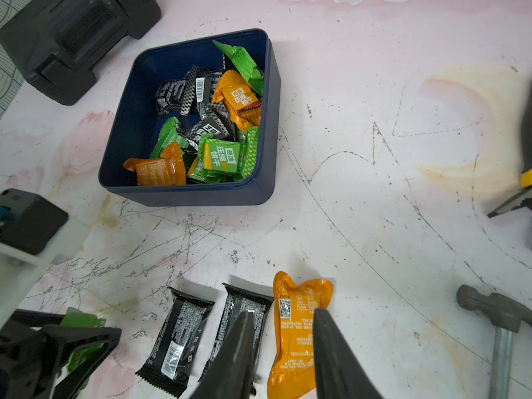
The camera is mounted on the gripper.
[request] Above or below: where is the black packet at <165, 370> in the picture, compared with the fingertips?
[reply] below
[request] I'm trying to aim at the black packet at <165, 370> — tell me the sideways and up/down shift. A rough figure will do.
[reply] left 0.11 m / down 0.14 m
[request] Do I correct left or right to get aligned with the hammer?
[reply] right
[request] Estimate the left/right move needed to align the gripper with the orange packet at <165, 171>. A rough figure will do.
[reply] left 0.14 m
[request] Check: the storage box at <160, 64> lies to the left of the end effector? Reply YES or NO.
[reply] YES
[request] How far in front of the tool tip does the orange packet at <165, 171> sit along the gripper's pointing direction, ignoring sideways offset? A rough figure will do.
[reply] 0.18 m
